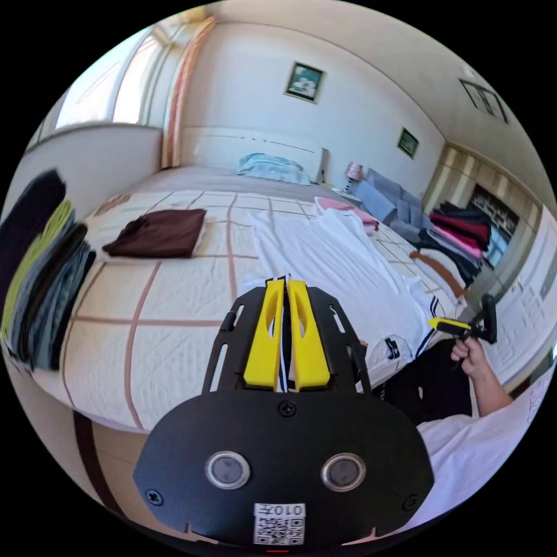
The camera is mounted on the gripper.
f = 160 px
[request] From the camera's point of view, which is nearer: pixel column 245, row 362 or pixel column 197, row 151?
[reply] pixel column 245, row 362
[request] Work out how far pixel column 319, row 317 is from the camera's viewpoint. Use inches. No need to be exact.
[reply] around 4 inches
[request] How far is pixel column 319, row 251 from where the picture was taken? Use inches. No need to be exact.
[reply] around 23 inches
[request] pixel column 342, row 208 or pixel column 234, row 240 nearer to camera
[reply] pixel column 234, row 240
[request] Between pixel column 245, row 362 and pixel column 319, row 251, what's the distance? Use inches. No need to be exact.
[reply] around 22 inches
